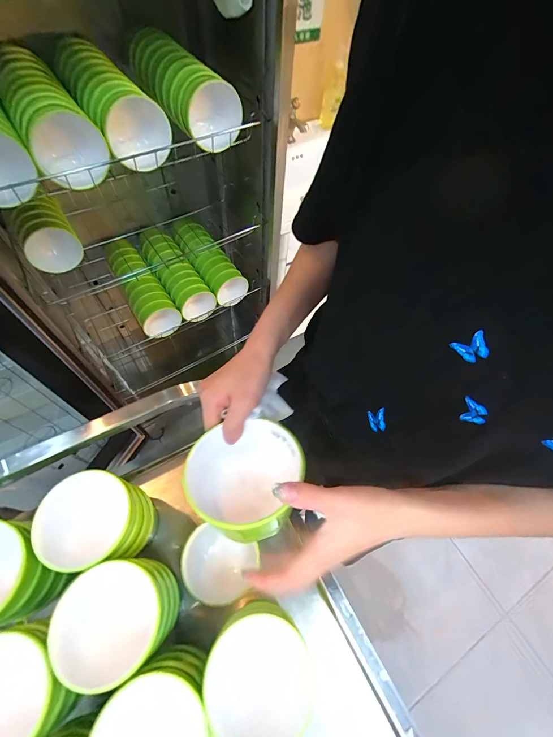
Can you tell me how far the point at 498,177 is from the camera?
34.5cm

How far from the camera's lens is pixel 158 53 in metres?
0.61

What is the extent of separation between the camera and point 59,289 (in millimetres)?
978

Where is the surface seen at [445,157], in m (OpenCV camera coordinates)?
(0.174, -0.218, 0.329)

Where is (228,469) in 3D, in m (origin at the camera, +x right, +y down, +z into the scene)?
(-0.051, 0.107, 0.337)

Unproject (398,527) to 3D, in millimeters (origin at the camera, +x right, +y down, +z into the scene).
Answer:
(99, 129, 259)

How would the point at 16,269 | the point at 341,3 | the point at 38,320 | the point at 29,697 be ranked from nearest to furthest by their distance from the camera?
the point at 29,697
the point at 38,320
the point at 16,269
the point at 341,3

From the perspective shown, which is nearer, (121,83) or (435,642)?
(121,83)

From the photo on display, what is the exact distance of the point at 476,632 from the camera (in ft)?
3.47

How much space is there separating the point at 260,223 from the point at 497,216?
577mm

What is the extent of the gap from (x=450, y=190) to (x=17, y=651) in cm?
70.9

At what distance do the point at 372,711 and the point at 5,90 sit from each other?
1225 mm

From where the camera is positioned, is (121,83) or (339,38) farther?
(339,38)

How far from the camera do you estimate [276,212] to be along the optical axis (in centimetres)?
79.7

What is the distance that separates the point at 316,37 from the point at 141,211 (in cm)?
79.8

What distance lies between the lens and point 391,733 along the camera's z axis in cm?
42.7

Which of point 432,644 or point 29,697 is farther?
point 432,644

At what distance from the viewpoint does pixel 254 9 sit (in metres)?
0.52

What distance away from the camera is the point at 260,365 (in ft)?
1.08

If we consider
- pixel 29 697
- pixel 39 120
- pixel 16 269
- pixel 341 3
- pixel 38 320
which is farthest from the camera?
pixel 341 3

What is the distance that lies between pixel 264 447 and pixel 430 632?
120.3 cm

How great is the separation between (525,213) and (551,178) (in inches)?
1.39

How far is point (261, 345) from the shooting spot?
33.9 centimetres
